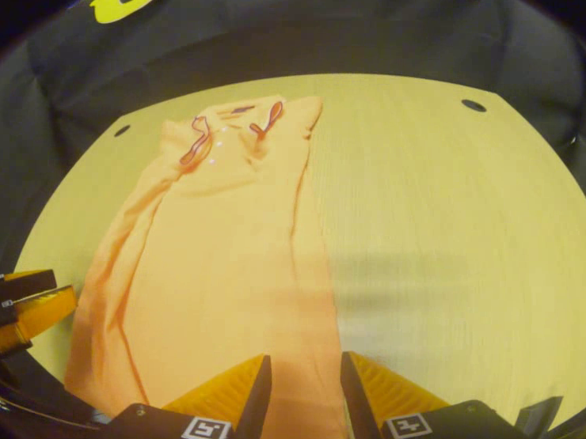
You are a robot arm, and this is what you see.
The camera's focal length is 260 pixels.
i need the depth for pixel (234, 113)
43.9 centimetres
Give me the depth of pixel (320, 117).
37.7 centimetres
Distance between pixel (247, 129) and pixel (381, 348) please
35.9 centimetres
